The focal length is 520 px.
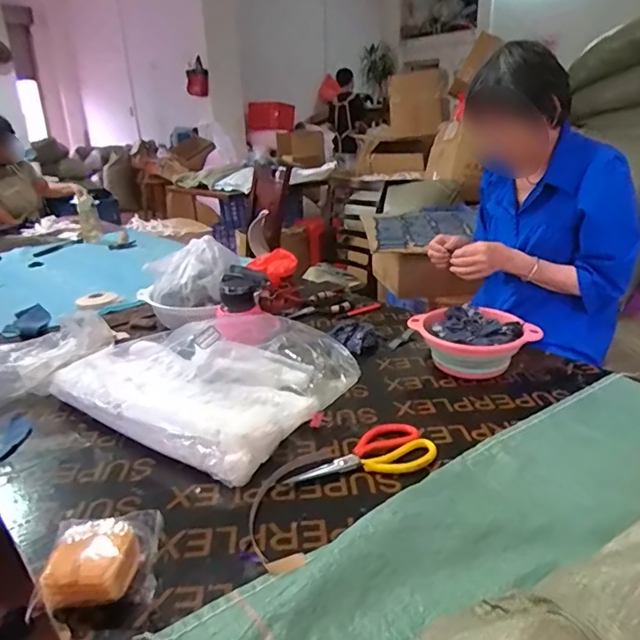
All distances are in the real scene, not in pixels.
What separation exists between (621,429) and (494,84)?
26.69 inches

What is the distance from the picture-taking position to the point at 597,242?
1053 millimetres

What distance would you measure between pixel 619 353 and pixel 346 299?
55.64 inches

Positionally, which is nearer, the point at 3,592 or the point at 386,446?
the point at 386,446

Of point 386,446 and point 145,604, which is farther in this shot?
point 386,446

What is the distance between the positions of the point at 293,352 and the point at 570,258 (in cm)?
64.4

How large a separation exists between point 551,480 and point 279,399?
392 millimetres

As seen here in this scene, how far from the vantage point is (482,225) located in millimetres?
1286

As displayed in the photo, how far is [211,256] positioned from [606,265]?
2.695 feet

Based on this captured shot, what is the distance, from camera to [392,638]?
1.564 ft

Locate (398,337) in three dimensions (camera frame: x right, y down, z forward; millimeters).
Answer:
(164, 36, 1086)

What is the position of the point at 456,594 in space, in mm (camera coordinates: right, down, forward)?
(134, 271, 514)

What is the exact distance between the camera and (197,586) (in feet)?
1.74

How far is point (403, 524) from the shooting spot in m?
0.56

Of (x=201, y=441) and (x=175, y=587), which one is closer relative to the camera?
(x=175, y=587)

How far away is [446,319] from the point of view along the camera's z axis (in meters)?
0.97

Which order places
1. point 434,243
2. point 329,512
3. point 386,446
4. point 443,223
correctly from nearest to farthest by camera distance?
point 329,512 < point 386,446 < point 434,243 < point 443,223

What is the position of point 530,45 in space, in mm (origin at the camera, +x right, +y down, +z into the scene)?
(399, -521, 988)

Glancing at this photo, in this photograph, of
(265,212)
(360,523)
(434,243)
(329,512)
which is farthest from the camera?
(265,212)

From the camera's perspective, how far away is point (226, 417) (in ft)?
2.35

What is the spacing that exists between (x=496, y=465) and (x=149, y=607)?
0.45 m

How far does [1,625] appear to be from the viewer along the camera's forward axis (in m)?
1.25

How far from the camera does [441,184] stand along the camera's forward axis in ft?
9.07
